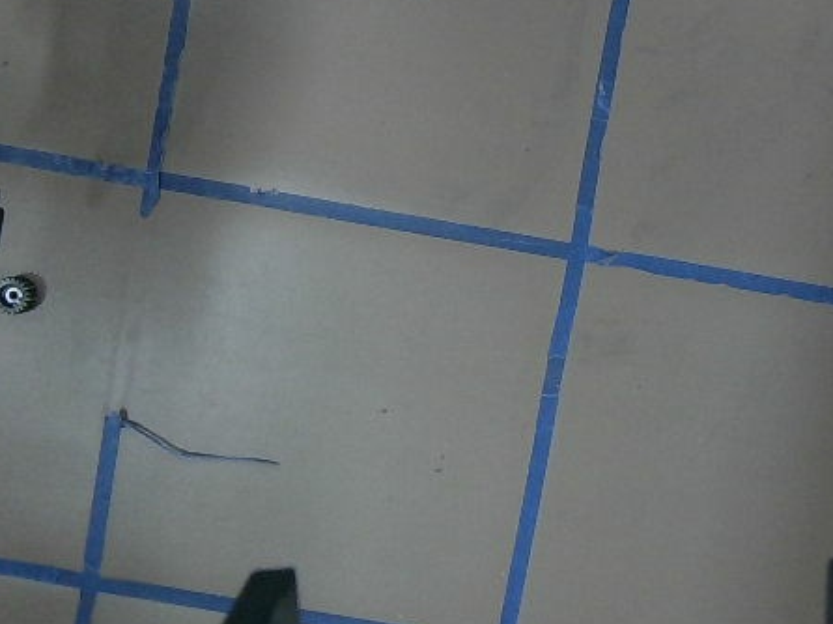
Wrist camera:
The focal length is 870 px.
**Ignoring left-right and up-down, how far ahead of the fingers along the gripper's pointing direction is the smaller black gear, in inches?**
The remaining forward travel before the fingers are even with the smaller black gear is 13.1 in.

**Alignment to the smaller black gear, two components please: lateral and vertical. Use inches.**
In the plane perpendicular to the gripper's axis, the tool must move to align with the smaller black gear by 11.1 in left and 0.3 in up.

